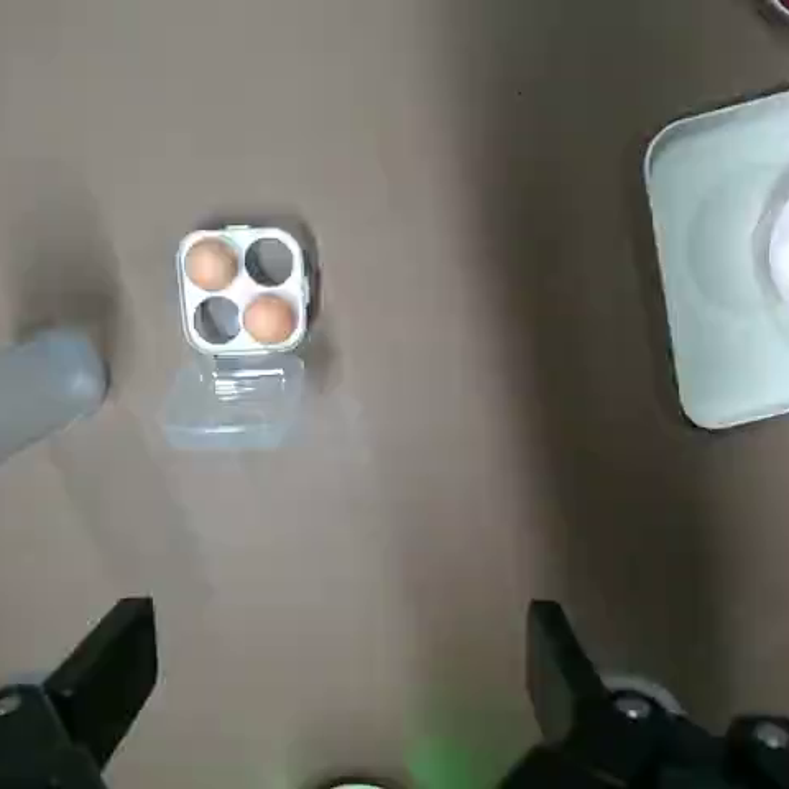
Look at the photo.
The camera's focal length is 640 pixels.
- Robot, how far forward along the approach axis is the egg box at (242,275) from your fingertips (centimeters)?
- 38.0 cm
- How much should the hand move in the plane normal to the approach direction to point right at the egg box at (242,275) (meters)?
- Left by 0.110 m; up by 0.108 m
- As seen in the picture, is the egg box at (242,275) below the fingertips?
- No
